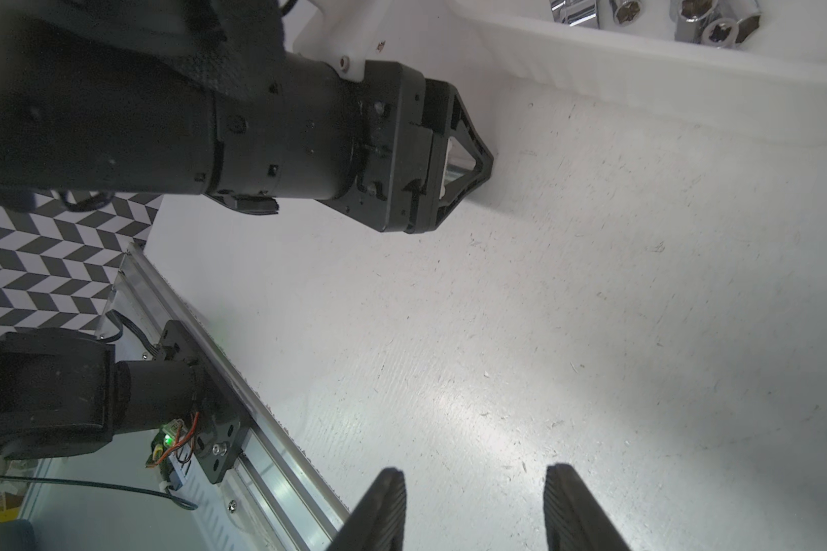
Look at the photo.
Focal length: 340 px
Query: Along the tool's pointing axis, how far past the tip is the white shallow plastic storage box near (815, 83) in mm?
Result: 62
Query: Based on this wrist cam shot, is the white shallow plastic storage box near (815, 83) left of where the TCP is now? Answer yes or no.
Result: No.
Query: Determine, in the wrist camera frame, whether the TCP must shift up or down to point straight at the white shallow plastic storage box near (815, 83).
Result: up
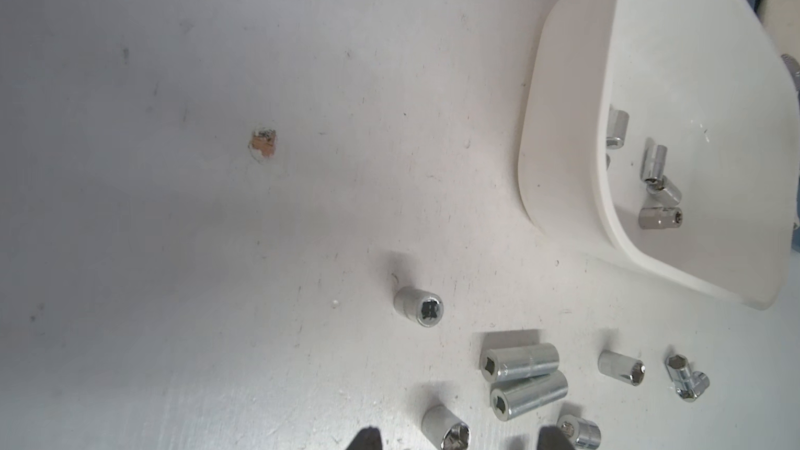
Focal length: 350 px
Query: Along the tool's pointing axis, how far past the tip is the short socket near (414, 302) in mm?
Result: 64
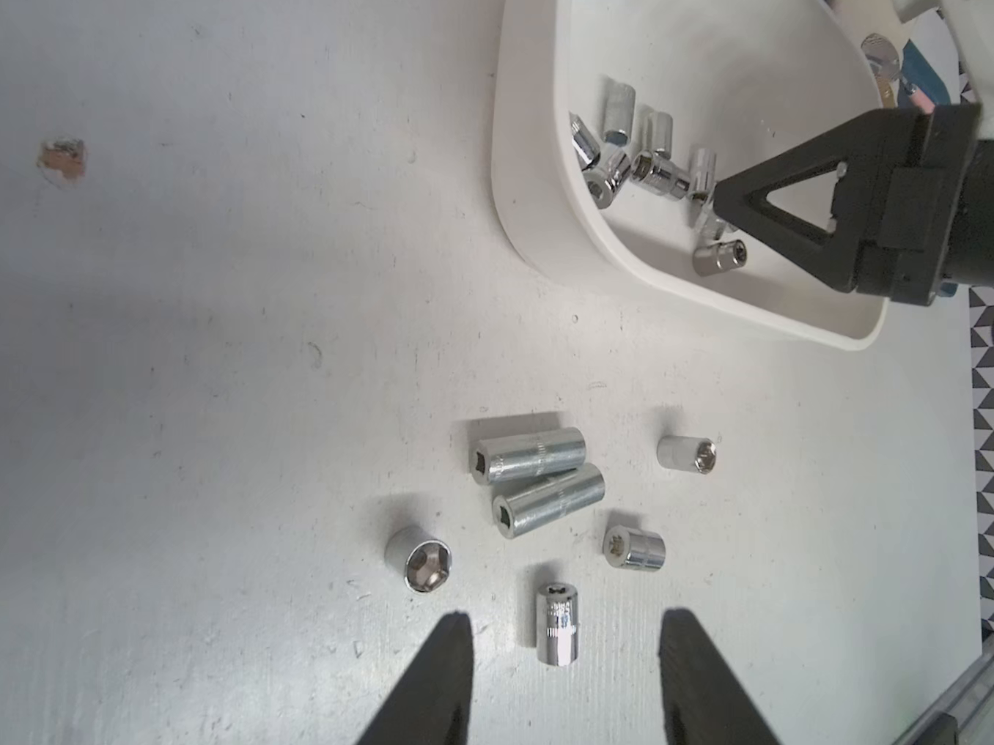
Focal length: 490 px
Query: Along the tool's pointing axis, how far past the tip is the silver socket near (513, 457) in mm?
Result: 90
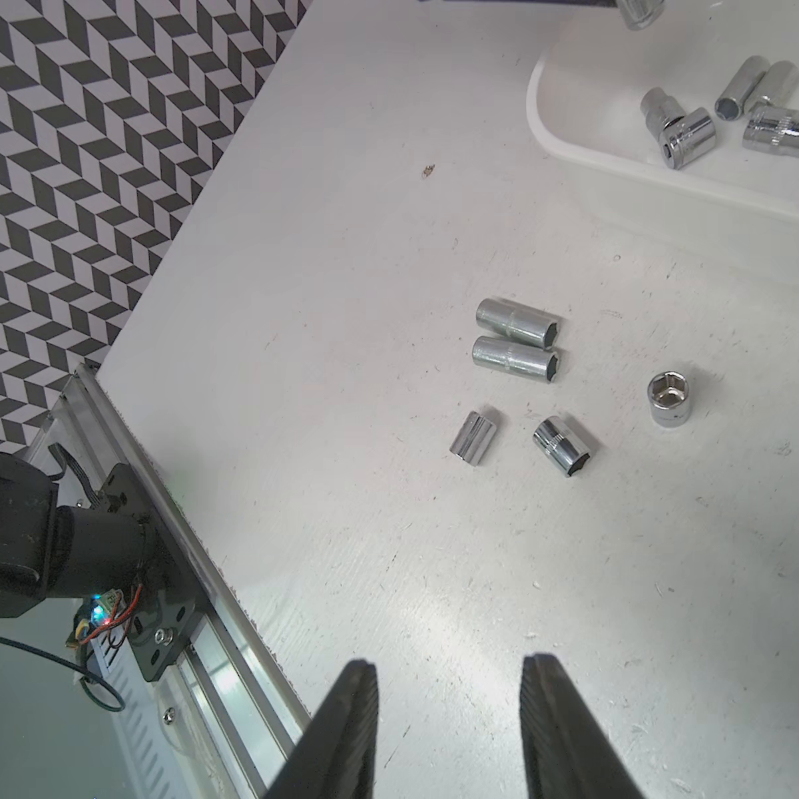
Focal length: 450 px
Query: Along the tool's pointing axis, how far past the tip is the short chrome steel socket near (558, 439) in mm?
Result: 125
